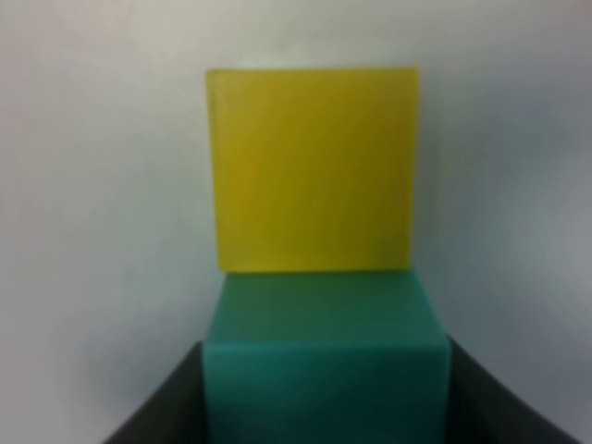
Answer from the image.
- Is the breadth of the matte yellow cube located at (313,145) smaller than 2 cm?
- Nope.
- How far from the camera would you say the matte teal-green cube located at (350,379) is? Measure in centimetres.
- Approximately 10.4 cm.
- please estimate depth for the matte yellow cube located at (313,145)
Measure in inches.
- Approximately 4.2 in.
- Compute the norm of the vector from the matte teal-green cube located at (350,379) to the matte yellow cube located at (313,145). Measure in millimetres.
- Approximately 44 mm.
